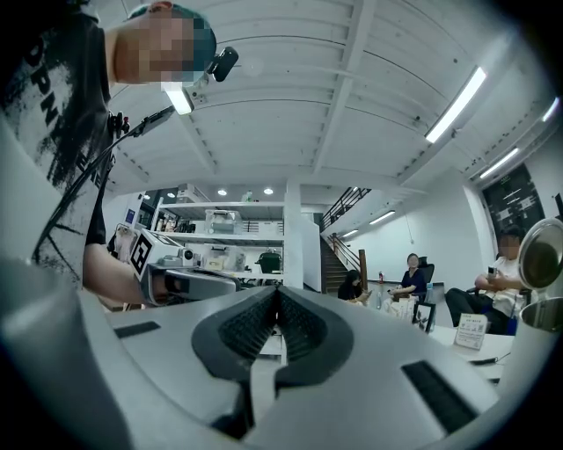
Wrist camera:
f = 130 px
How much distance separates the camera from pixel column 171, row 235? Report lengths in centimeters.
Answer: 153.7 cm.
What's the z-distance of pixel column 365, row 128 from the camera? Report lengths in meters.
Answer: 1.496 m.
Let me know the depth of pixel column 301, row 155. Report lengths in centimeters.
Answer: 216.9 cm.
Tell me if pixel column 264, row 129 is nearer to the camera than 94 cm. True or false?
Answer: False.
